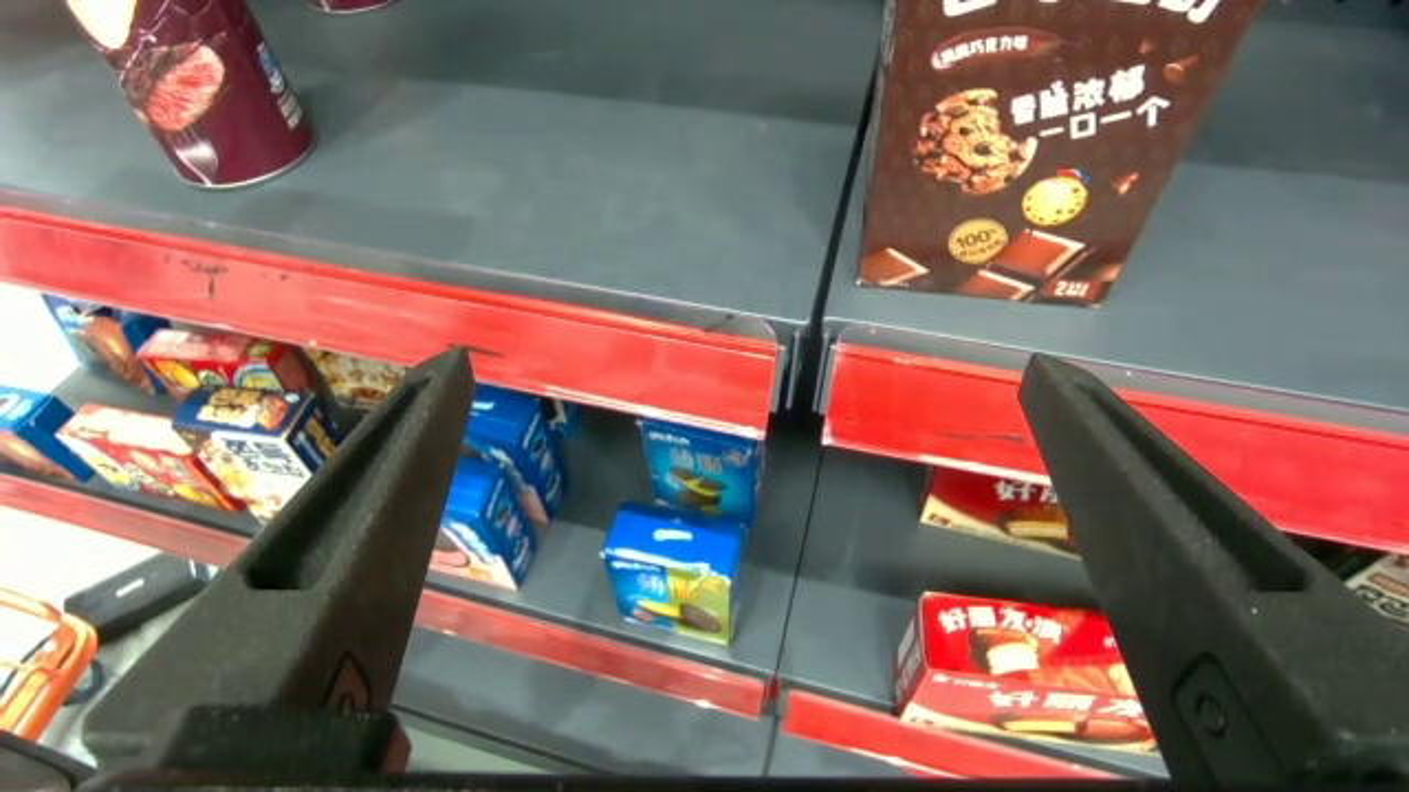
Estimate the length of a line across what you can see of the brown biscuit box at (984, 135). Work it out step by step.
Real span ≈ 9.7 cm
Endpoints: (878, 124), (1178, 155)
Span in the image = √((1178 - 878)² + (155 - 124)²) = 302 px
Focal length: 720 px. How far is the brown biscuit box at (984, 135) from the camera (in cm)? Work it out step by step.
Distance from the camera = focal length × real span / span in the image = 720 × 9.7 / 302 = 23.1 cm
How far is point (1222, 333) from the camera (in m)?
0.27
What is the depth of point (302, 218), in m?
0.33
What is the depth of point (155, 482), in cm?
70.1
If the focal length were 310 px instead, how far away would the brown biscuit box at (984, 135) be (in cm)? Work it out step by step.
Distance from the camera = focal length × real span / span in the image = 310 × 9.7 / 302 = 10.0 cm
